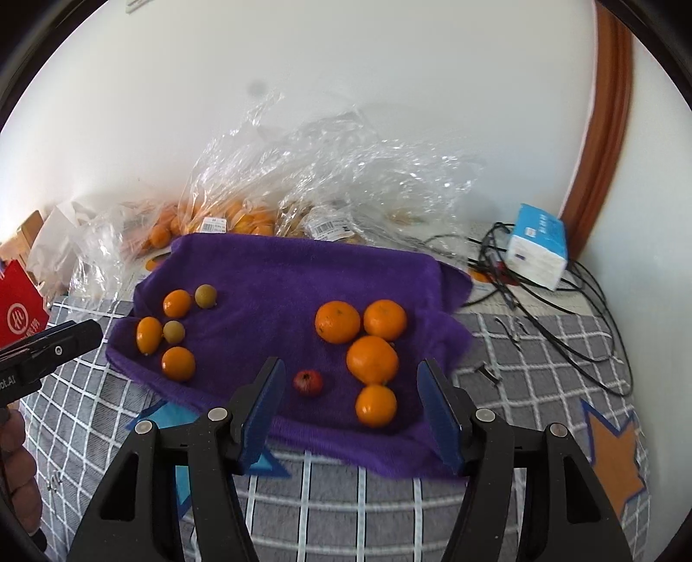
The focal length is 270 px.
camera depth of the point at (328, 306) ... 9 in.
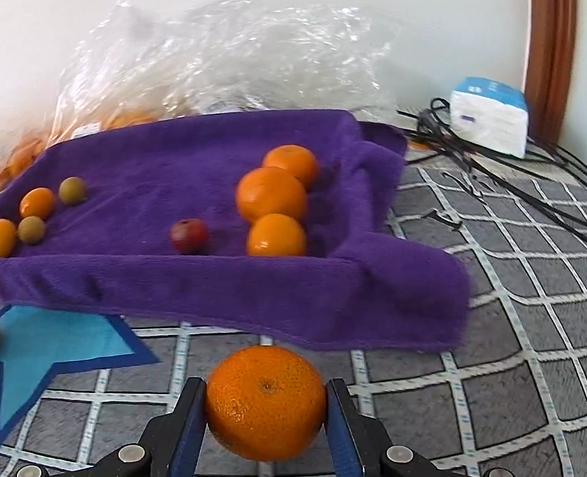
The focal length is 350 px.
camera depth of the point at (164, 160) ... 13 in.
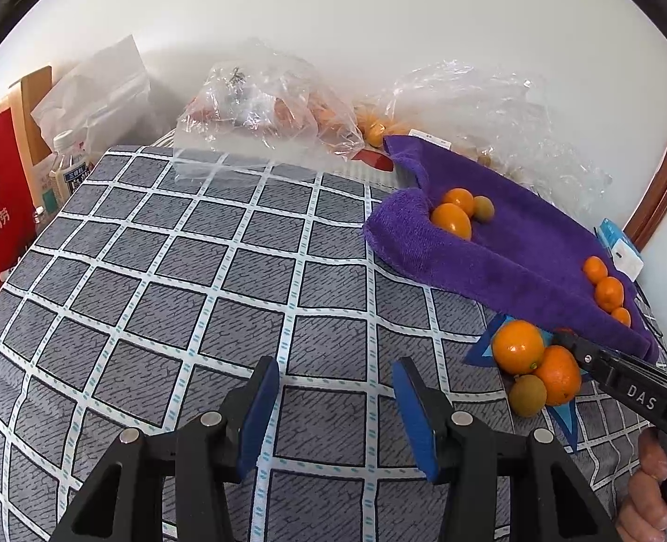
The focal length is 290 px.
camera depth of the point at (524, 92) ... 10 in.
